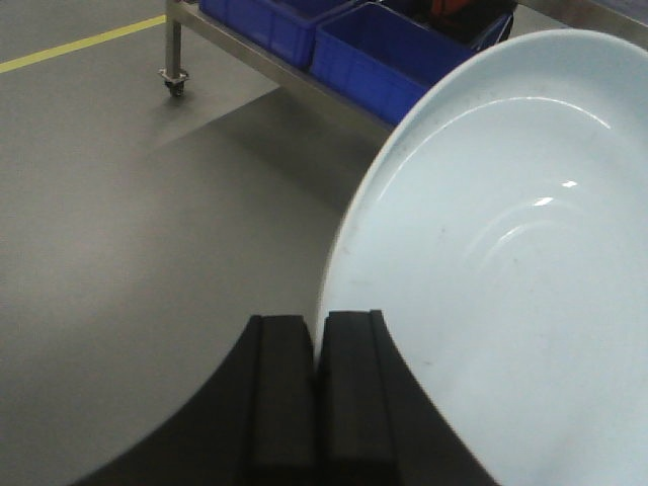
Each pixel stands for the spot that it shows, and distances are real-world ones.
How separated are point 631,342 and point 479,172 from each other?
8.6 cm

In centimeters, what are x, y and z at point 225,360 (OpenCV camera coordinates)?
(-1.7, 2.7, 9.5)

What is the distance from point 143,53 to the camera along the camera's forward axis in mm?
2040

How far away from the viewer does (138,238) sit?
140.9 cm

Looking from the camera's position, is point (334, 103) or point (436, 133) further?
point (334, 103)

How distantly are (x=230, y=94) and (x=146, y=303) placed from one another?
991mm

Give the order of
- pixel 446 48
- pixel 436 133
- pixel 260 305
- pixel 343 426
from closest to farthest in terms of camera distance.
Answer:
1. pixel 343 426
2. pixel 436 133
3. pixel 260 305
4. pixel 446 48

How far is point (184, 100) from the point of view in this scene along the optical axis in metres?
1.879

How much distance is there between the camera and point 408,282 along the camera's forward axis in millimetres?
150

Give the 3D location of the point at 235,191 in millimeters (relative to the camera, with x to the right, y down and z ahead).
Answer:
(-249, -95, 1615)

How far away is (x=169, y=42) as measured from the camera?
1666 mm

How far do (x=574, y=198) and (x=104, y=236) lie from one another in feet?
4.550

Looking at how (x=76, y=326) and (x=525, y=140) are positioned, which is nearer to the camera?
(x=525, y=140)

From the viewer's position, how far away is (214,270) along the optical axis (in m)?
1.394

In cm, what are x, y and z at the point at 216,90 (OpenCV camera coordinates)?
(-37.9, -51.5, 196.9)

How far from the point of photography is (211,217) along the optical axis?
4.989 feet

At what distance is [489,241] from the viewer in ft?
0.529

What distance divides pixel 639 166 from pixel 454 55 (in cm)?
142.1

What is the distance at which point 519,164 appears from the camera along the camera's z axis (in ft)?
0.542

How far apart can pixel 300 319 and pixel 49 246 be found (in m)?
1.399

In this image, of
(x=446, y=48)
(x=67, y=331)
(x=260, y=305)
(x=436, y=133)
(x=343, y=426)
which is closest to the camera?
(x=343, y=426)

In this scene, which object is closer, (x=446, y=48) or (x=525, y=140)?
(x=525, y=140)

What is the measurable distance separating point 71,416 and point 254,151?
1.016m
